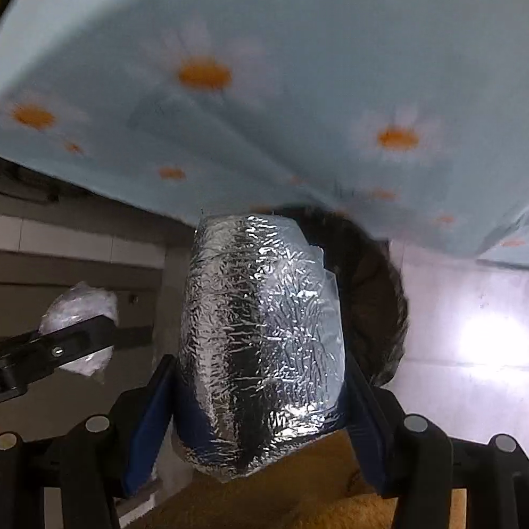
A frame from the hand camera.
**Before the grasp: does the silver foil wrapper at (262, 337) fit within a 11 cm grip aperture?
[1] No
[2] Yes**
[2]

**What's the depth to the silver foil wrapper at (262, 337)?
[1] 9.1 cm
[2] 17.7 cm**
[1]

